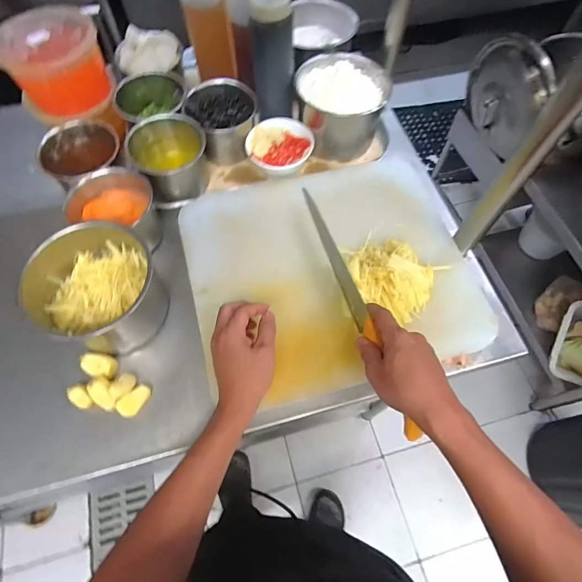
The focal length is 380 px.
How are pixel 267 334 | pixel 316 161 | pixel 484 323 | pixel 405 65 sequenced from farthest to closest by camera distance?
pixel 405 65 → pixel 316 161 → pixel 484 323 → pixel 267 334

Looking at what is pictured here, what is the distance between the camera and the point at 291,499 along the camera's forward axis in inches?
48.98

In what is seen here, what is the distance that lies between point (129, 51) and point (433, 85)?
180.3 cm

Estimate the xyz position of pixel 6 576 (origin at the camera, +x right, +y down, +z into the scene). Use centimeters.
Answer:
(-83.0, 83.3, 109.7)

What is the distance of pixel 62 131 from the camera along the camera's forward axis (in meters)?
0.583

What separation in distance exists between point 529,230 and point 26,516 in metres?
1.877

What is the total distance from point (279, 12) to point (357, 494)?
126.8cm

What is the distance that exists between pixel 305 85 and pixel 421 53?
2.021 metres

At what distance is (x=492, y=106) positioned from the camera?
1123 mm

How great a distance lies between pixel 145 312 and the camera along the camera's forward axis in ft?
1.670

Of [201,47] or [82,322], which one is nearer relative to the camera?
[82,322]

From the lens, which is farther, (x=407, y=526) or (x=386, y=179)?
(x=407, y=526)

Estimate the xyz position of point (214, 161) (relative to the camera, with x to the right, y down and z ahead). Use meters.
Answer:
(-0.134, -0.228, 0.662)

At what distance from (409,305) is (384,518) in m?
0.967

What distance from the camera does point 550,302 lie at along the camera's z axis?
121.4 cm

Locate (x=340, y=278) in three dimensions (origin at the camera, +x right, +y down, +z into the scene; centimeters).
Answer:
(7.0, -1.8, 53.4)

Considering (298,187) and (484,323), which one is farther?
(298,187)

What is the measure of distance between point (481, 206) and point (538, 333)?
976mm

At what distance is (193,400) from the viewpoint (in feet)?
1.681

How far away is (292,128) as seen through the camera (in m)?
0.642

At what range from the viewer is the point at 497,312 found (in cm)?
54.8

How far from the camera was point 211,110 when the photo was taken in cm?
65.7

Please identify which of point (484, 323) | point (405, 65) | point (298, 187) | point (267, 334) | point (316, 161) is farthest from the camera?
point (405, 65)
